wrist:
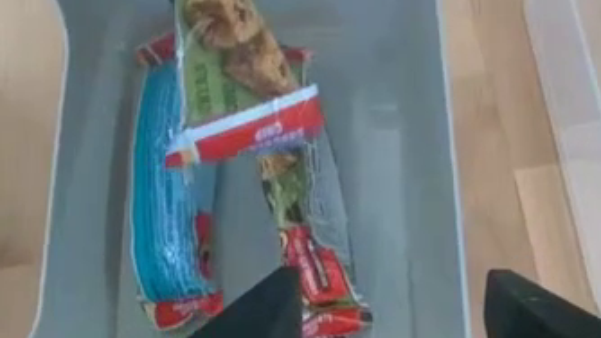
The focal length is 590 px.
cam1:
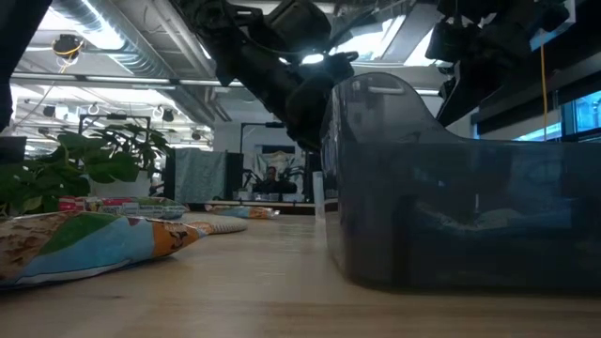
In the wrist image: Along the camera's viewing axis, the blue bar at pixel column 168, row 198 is 23.3 cm out.
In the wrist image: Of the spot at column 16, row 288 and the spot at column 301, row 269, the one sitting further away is the spot at column 16, row 288.
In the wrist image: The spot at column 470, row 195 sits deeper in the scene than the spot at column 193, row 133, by 8.9 cm.
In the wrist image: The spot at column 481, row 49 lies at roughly 27.5 cm from the camera.
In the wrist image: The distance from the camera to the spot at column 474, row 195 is 25.1 cm.
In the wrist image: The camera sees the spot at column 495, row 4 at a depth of 28.3 cm.
